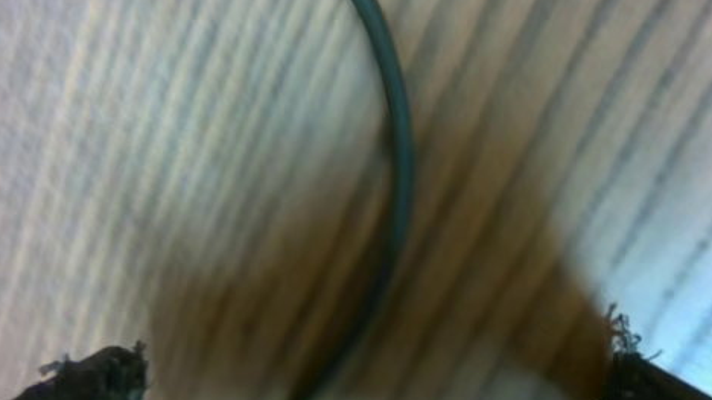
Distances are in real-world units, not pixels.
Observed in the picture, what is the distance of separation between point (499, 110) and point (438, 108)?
1.1cm

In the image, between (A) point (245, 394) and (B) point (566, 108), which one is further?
(A) point (245, 394)

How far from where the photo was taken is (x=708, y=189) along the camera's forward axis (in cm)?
8.8

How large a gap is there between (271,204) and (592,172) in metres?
0.063

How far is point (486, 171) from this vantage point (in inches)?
3.69

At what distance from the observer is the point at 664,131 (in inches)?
3.44

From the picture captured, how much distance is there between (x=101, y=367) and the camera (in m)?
0.082

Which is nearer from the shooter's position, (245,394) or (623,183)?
(623,183)

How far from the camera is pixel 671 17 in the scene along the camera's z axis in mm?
84

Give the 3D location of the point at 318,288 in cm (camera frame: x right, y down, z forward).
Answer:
(-0.8, 1.8, 10.3)

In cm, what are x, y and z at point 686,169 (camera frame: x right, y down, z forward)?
(6.1, -0.6, 8.8)

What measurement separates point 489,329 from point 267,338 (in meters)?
0.047

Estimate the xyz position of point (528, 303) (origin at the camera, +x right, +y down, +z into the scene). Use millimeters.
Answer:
(35, 21, 97)

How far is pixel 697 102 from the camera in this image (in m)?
0.086

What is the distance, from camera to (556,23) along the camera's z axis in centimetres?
8.7

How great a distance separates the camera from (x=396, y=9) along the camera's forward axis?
9.0 cm

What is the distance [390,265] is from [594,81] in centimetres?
5.2

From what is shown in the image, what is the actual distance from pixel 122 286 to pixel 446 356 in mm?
72

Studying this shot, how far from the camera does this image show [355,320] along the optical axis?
10.3 cm

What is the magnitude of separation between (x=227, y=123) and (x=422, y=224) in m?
0.044
